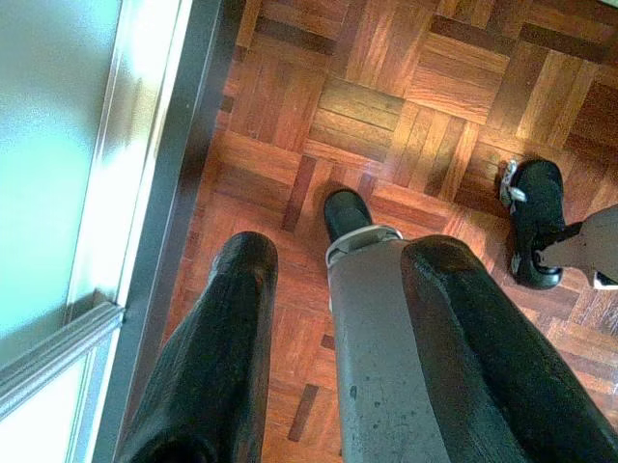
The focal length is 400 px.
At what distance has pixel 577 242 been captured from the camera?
0.478 metres

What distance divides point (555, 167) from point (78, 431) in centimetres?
83.5

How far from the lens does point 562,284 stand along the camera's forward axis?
66.3cm

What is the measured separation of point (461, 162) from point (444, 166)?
2.6 cm

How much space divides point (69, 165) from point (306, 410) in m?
0.565

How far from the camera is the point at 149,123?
49.9 centimetres

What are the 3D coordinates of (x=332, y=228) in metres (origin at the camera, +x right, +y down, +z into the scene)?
(0.029, -0.004, 0.560)

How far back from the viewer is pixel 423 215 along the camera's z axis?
63.9 cm

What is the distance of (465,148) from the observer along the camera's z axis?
61.3cm

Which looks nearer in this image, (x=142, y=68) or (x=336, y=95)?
(x=142, y=68)

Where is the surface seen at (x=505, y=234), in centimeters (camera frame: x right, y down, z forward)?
(31.5, 0.7, 63.9)

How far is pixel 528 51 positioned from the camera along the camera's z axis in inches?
22.72

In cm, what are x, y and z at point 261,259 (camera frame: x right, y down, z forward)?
(-1.1, 0.7, 8.8)

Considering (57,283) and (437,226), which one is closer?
(57,283)

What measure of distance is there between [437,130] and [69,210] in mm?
522

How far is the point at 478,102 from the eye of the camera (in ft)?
1.958

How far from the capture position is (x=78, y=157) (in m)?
0.455

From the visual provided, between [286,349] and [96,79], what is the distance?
1.658 ft

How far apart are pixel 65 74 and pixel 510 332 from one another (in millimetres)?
472

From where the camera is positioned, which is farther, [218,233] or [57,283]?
[218,233]

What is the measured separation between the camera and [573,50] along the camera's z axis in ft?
1.883
